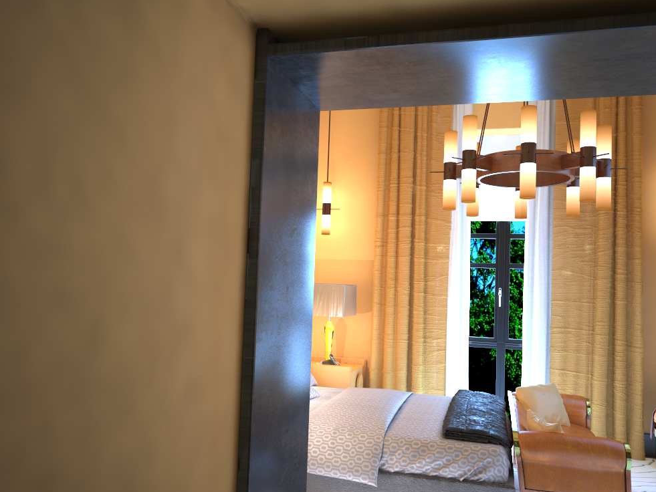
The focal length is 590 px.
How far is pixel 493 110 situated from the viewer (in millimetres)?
5834

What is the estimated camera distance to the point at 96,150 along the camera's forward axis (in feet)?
3.73

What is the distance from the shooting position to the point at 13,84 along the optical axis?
94 centimetres

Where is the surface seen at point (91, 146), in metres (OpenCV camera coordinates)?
(-0.45, -0.19, 1.12)

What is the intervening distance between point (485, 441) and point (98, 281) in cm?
281

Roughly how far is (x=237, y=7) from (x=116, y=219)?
847mm

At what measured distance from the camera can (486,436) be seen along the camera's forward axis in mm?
3423

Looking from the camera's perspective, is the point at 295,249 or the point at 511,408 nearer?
the point at 295,249

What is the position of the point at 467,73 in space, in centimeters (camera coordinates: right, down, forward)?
(45, -56, 194)

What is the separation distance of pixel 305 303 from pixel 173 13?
1.18m

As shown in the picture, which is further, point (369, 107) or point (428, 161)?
point (428, 161)

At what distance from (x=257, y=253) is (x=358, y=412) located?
2330 mm

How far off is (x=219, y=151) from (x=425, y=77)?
30.7 inches

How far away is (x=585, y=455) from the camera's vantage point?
3.23m

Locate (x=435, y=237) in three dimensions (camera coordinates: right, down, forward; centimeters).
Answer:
(104, -8, 573)

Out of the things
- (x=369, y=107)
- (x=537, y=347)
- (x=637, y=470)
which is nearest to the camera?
(x=369, y=107)

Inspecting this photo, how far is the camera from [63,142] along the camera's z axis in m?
1.05

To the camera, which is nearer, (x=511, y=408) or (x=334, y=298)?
(x=511, y=408)

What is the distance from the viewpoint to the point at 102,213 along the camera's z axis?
116cm

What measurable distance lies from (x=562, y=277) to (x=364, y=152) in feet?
7.52

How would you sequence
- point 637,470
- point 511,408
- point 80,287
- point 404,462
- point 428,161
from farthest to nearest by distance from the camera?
point 428,161 → point 637,470 → point 511,408 → point 404,462 → point 80,287

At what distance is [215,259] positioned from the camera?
1.62 m

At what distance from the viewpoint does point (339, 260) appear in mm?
6142
